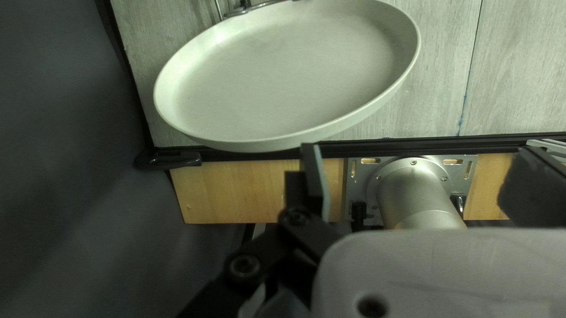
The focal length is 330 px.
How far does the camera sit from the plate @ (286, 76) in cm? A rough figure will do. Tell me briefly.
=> That's 34cm.
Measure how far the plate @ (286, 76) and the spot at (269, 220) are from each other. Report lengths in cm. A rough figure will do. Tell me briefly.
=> Around 32cm, point to point.
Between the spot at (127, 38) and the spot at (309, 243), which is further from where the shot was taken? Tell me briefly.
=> It's the spot at (127, 38).
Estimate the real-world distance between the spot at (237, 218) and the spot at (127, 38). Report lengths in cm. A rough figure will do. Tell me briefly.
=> ~34cm
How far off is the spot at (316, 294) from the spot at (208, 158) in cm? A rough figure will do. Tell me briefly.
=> That's roughly 47cm.
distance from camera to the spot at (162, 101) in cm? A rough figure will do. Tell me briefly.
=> Maybe 31cm.
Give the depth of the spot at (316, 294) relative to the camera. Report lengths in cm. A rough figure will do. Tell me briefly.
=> That's 7cm.
